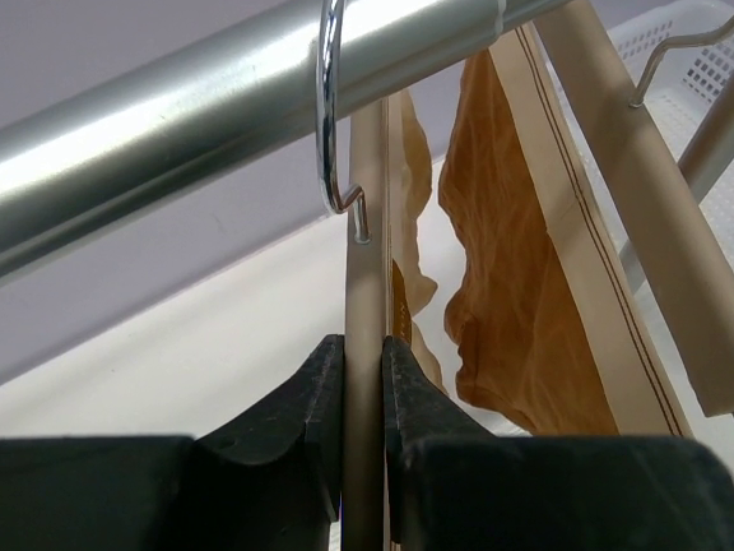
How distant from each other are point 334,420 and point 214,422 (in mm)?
453

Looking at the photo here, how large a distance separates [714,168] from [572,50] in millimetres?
99

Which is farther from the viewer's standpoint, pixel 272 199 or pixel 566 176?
pixel 272 199

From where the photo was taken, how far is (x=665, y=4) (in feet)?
1.954

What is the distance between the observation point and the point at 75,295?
0.528 meters

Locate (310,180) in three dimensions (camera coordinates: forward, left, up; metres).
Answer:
(0.563, 0.063, 0.106)

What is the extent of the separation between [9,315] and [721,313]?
1.935ft

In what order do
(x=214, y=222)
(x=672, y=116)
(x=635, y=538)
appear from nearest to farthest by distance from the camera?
1. (x=635, y=538)
2. (x=214, y=222)
3. (x=672, y=116)

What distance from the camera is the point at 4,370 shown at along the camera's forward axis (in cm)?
55.9

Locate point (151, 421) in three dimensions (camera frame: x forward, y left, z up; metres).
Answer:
(0.522, 0.225, -0.152)

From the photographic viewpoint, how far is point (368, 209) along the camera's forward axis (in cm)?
14.3

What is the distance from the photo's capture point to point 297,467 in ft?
0.227

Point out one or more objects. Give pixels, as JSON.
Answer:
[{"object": "steel rail", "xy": [166, 129]}, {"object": "hanger", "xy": [365, 230]}]

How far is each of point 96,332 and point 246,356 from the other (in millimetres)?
185

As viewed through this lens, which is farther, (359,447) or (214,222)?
(214,222)

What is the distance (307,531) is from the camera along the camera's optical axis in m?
0.076

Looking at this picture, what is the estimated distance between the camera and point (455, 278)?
555mm

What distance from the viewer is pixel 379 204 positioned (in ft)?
0.469
